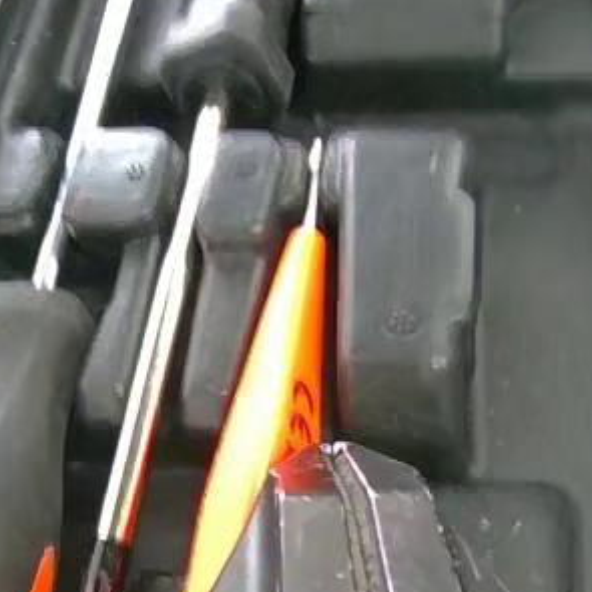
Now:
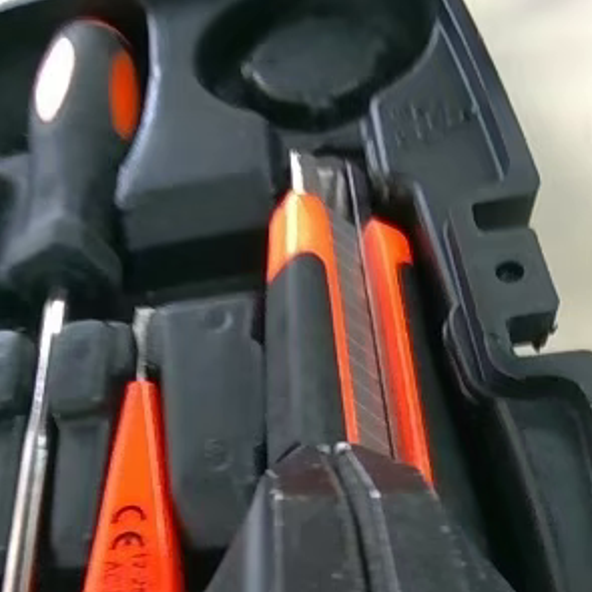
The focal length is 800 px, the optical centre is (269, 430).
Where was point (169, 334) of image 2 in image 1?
[355, 167]
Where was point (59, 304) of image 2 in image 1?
[216, 111]
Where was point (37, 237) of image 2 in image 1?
[200, 23]
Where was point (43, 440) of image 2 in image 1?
[182, 272]
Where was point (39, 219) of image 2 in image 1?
[205, 1]
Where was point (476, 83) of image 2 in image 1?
out of view
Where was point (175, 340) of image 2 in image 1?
[362, 175]
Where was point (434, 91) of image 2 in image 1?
out of view
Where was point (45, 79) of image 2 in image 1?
out of view
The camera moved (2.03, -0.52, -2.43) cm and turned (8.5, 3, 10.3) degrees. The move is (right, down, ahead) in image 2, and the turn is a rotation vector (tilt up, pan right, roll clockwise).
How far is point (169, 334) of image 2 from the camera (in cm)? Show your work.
Match in image 1: (355, 167)
Lens distortion: small
Corrected for the turn = (355, 167) rotated by (-8.5, -3, -10.3) degrees = (275, 286)
Disparity in x = 275 - 169 = 106 px
Pixels from centre = 275 - 269 = 6 px
Depth = (focal length * move right - pixels from centre * move ahead) / disparity = (800 * 2.03 - 6 * (-2.43)) / 106 = (1624 - (-14.58)) / 106 = 1638.58 / 106 = 15.5 cm
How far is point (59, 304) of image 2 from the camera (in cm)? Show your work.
Match in image 1: (216, 111)
Lens distortion: small
Corrected for the turn = (216, 111) rotated by (-8.5, -3, -10.3) degrees = (133, 257)
Disparity in x = 133 - 59 = 74 px
Pixels from centre = 133 - 269 = -136 px
Depth = (focal length * move right - pixels from centre * move ahead) / disparity = (800 * 2.03 - (-136) * (-2.43)) / 74 = (1624 - 330.48) / 74 = 1293.52 / 74 = 17.5 cm
